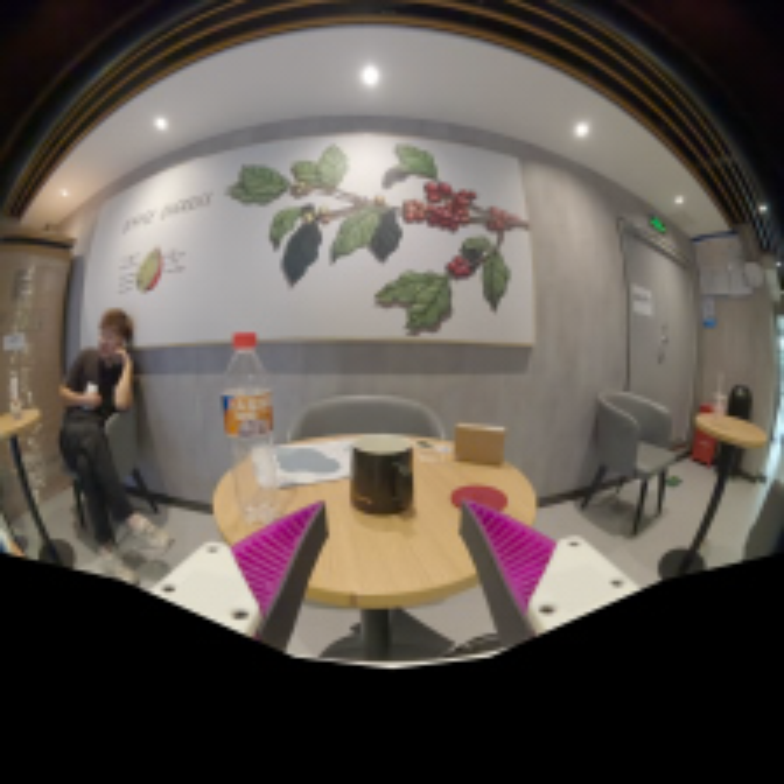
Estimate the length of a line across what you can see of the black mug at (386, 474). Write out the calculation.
Real size: about 8.2 cm
Edges: (351, 474), (411, 474)
Size in the image = 411 - 351 = 60 px
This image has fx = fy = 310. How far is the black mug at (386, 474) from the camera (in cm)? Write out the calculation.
Depth = focal length * real size / size in the image = 310 * 8.2 / 60 = 42.4 cm
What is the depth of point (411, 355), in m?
1.531
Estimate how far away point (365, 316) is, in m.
1.439
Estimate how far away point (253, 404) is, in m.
0.333
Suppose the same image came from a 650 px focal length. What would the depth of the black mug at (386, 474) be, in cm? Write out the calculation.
Depth = focal length * real size / size in the image = 650 * 8.2 / 60 = 88.8 cm
